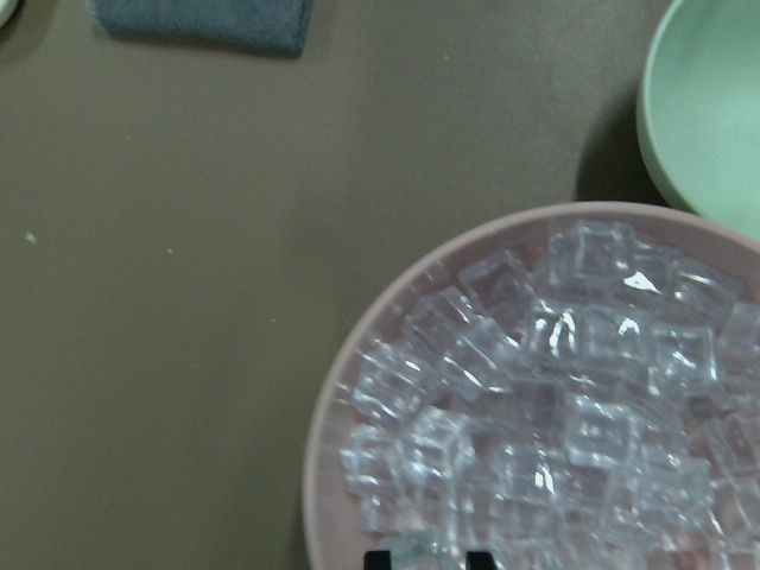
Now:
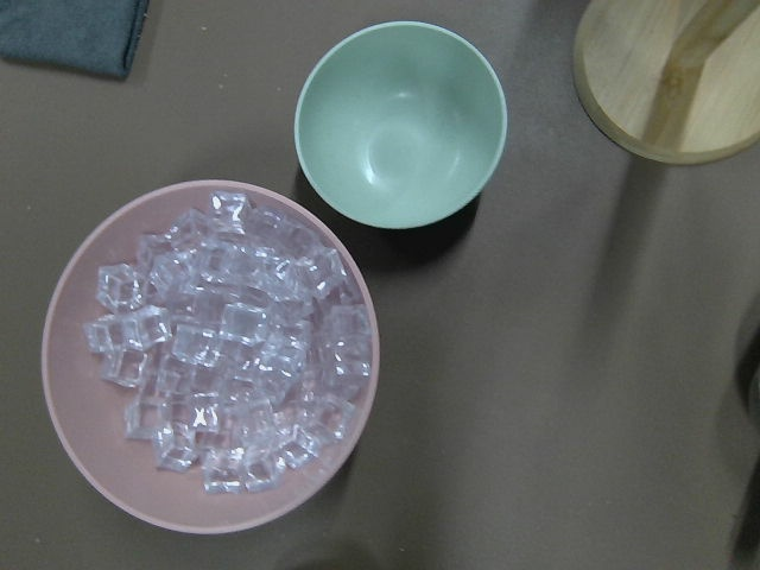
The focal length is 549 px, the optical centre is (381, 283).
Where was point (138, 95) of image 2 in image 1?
[322, 77]
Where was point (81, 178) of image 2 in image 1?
[246, 203]
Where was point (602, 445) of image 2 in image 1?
out of view
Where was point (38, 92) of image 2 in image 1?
[169, 79]
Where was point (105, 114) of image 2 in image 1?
[274, 107]
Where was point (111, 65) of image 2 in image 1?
[283, 34]
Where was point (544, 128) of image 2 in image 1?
out of view
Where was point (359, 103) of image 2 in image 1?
[685, 70]
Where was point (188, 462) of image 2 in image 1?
out of view
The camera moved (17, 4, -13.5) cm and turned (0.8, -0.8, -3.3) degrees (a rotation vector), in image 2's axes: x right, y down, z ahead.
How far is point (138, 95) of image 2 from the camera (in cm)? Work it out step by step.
Match in image 1: (322, 77)
Lens distortion: small
With the camera's turn undone = (322, 77) rotated by (-0.8, 0.8, 3.3) degrees = (342, 83)
Shift in x = 342 - 138 = 204 px
Pixels from centre = 342 - 381 = -39 px
Depth = (focal length × move right - pixels from centre × move ahead) / shift = (549 × 17 - (-39) × (-13.5)) / 204 = (9333 - 526.5) / 204 = 8806.5 / 204 = 43.2 cm
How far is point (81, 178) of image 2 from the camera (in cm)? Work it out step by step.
Match in image 1: (246, 203)
Lens distortion: small
With the camera's turn undone = (246, 203) rotated by (-0.8, 0.8, 3.3) degrees = (259, 204)
Shift in x = 259 - 81 = 178 px
Pixels from centre = 259 - 381 = -122 px
Depth = (focal length × move right - pixels from centre × move ahead) / shift = (549 × 17 - (-122) × (-13.5)) / 178 = (9333 - 1647) / 178 = 7686 / 178 = 43.2 cm
